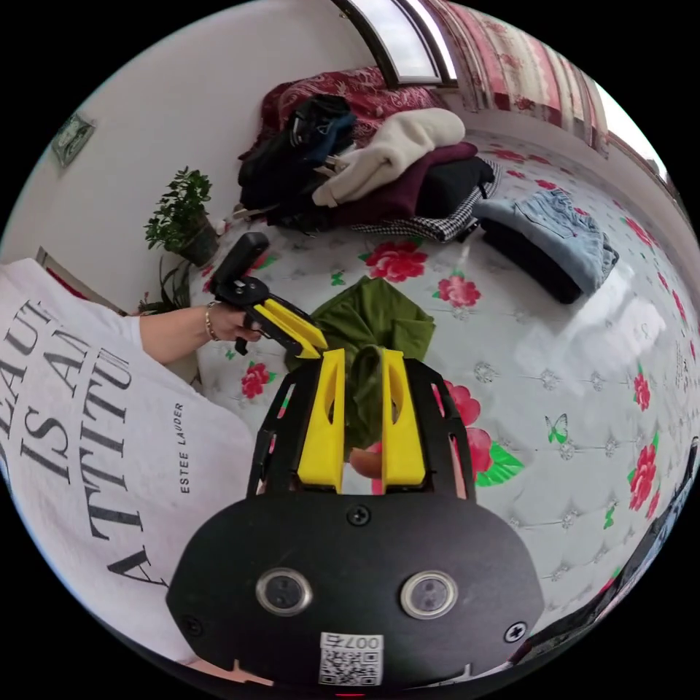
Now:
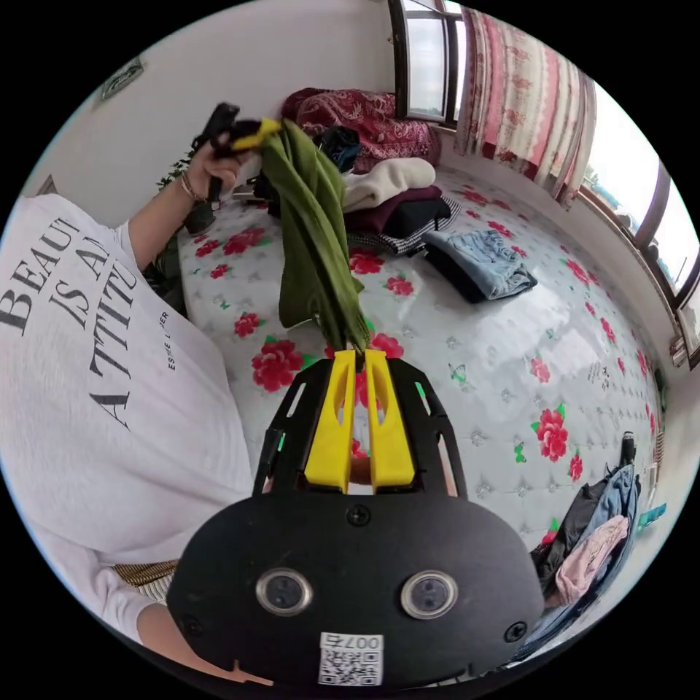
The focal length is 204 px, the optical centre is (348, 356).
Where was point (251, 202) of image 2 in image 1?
[254, 217]
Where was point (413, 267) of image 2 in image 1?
[470, 258]
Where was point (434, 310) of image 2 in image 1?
[517, 323]
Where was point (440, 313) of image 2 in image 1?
[526, 327]
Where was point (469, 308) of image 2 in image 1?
[563, 312]
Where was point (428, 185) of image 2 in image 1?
[458, 141]
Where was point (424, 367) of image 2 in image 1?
[513, 429]
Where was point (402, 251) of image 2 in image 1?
[451, 235]
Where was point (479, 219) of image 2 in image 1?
[525, 179]
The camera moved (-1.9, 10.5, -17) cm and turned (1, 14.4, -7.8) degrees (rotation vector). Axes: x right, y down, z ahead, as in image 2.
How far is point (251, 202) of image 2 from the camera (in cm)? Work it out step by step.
Same point in image 1: (254, 217)
Lens distortion: too large to triangulate
Depth by eye ≈ 86.9 cm
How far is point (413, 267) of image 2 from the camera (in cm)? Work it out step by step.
Same point in image 1: (470, 258)
Lens distortion: too large to triangulate
Depth by eye ≈ 57.2 cm
